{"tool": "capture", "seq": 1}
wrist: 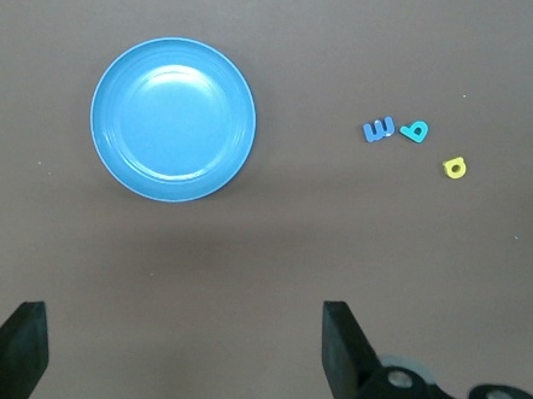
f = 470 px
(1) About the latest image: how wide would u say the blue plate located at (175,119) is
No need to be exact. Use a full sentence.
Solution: To fit around the blue plate located at (175,119), the fingers should spread 8 inches.
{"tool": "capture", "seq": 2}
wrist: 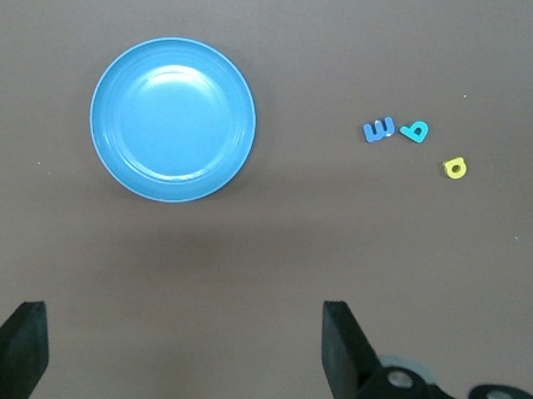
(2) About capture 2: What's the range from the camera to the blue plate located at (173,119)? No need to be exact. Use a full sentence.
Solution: The distance from the camera to the blue plate located at (173,119) comes out to 23 inches.
